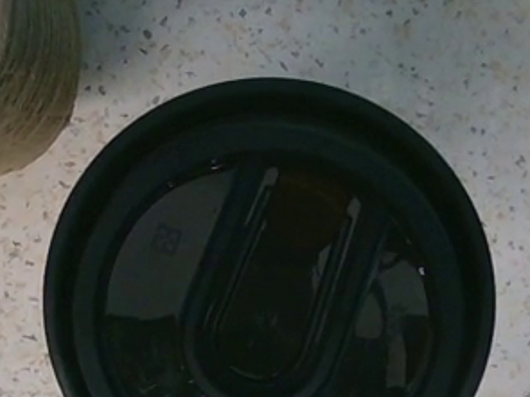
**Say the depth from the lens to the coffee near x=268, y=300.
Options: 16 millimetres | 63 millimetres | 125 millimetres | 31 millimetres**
125 millimetres

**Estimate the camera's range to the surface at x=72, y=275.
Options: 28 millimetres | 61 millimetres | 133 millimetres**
133 millimetres

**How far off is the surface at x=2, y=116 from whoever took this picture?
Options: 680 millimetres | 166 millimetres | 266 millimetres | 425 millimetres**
166 millimetres

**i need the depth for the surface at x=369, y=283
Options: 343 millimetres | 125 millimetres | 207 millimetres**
125 millimetres

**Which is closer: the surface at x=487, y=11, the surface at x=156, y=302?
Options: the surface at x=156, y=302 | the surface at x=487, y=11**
the surface at x=156, y=302

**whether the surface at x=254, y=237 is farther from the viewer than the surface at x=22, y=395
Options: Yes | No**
No

